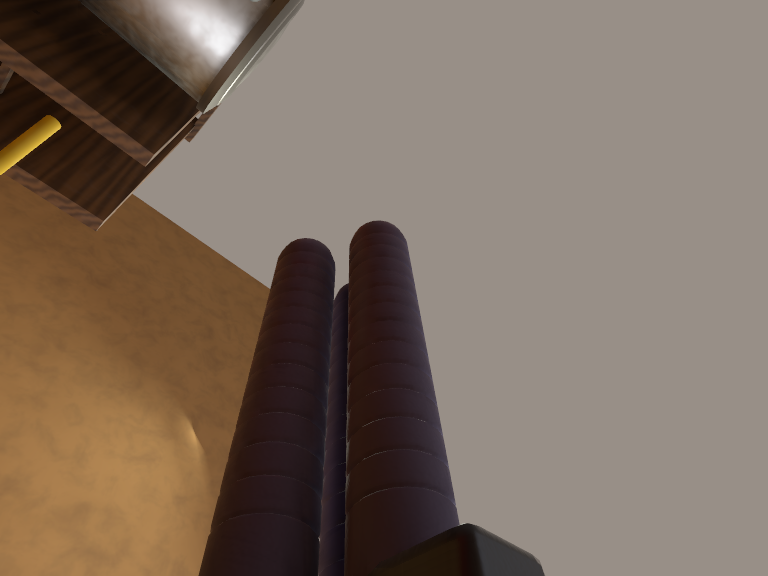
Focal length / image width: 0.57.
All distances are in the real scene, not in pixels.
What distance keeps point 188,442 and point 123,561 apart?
0.80 m

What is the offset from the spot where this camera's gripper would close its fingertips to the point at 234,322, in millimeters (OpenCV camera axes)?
(-1380, 330, 4021)

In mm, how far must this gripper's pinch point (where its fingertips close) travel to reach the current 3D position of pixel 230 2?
1526

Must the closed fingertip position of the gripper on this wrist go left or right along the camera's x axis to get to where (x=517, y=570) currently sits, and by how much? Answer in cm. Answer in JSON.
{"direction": "right", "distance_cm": 2.6}

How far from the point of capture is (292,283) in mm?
110

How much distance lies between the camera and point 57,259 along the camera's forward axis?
10.450 feet

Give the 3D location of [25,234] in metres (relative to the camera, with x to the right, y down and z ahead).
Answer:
(-2.498, -0.373, 3.117)

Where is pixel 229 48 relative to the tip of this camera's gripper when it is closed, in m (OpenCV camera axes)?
(-0.468, -0.734, 1.247)

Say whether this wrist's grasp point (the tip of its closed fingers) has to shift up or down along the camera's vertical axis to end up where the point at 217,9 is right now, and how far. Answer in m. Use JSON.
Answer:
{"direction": "up", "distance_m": 0.821}

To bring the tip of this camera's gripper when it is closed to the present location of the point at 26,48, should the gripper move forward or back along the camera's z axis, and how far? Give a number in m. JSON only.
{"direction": "forward", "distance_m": 1.201}

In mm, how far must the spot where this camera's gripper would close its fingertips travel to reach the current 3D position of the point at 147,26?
1626

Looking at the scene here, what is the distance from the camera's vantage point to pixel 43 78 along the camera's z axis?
134.6cm

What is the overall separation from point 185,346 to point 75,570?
1.64m

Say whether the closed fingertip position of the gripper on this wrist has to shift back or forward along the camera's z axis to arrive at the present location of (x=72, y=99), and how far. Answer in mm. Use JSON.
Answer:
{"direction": "forward", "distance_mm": 1245}

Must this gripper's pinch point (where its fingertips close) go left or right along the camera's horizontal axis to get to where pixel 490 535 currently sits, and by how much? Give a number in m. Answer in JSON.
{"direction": "right", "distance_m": 0.023}

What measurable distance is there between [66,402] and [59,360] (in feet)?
0.94

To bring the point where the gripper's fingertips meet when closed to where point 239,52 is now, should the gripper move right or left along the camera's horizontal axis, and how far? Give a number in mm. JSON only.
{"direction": "left", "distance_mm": 435}

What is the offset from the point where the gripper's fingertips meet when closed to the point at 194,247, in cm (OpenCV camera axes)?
(-184.4, -38.8, 423.8)

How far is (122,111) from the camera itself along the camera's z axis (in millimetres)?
1512

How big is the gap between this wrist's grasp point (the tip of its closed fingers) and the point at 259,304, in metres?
4.64
